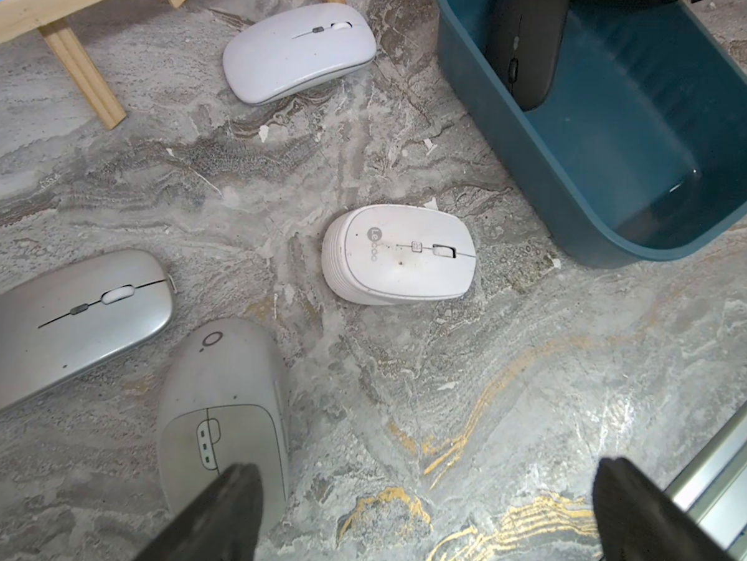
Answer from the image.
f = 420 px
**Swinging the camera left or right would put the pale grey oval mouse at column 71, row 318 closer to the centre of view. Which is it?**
left

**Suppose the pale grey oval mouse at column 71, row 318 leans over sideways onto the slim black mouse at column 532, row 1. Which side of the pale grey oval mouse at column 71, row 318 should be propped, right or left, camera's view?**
right

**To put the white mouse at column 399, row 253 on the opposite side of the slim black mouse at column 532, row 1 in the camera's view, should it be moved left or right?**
right

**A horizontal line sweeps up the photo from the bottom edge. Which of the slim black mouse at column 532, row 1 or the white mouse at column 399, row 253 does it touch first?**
the white mouse

